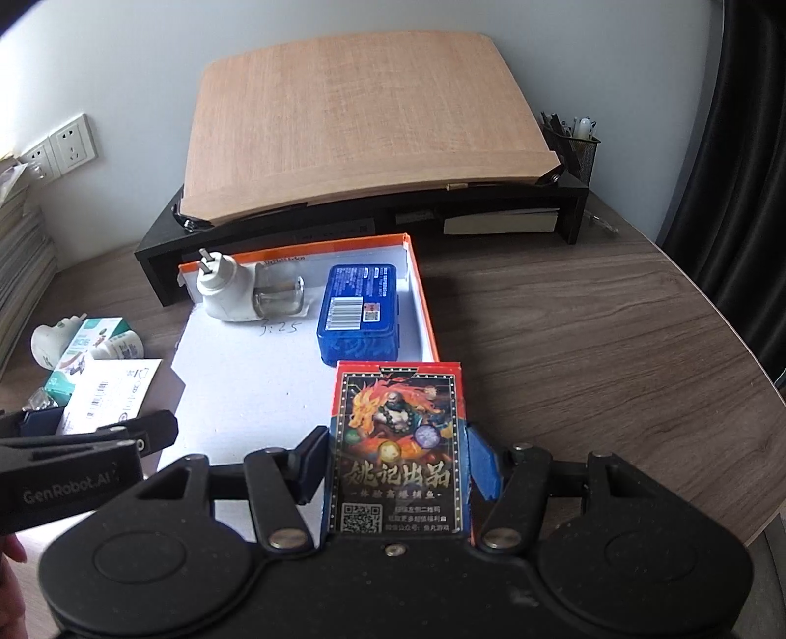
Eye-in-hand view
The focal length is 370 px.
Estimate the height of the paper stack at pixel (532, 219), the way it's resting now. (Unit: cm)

3.1 centimetres.

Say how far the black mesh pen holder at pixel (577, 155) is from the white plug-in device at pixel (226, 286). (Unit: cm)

49.2 centimetres.

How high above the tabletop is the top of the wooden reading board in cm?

22.0 centimetres.

